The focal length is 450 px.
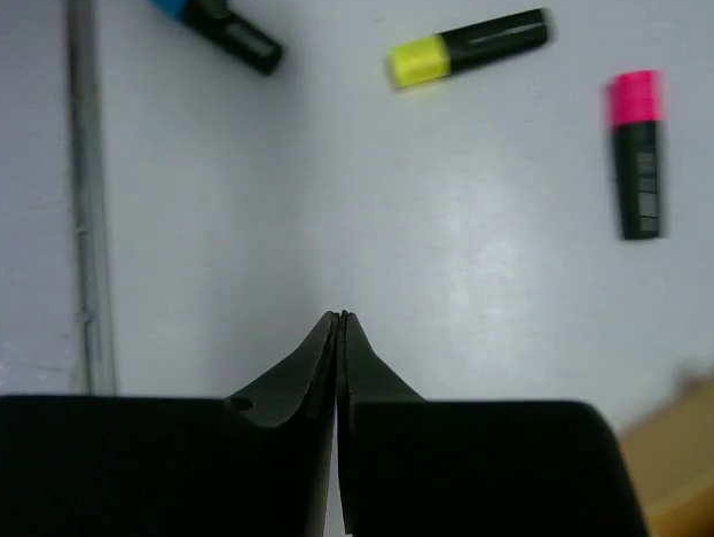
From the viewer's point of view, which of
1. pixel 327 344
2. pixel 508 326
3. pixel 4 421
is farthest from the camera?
pixel 508 326

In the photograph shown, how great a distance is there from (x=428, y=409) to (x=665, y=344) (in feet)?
1.04

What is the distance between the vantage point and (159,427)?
0.106 feet

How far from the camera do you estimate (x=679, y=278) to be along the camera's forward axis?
0.932ft

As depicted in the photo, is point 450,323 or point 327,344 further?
point 450,323

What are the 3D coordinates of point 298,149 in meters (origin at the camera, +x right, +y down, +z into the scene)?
(-0.040, -0.081, 0.309)

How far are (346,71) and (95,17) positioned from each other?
0.19 m

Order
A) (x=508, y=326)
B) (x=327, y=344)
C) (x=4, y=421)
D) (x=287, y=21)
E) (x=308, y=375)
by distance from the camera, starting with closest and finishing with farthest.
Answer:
(x=4, y=421)
(x=308, y=375)
(x=327, y=344)
(x=508, y=326)
(x=287, y=21)

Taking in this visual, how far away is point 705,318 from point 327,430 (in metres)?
0.29

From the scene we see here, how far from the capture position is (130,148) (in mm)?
319

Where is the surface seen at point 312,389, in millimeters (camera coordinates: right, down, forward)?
(-9, 23, 86)

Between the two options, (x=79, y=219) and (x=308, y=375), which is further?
(x=79, y=219)

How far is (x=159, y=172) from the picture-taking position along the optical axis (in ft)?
1.04

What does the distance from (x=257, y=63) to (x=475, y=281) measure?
8.15 inches

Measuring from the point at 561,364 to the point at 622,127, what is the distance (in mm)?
154

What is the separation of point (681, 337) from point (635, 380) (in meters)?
0.04

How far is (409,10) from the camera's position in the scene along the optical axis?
0.31 meters

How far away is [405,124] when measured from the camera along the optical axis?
0.996 ft

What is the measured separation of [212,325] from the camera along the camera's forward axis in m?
0.31

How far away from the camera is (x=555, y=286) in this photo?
29.0 cm

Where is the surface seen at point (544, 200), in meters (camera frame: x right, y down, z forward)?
(0.123, -0.045, 0.294)

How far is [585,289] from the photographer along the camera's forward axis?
28.8 centimetres

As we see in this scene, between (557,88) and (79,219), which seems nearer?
(557,88)
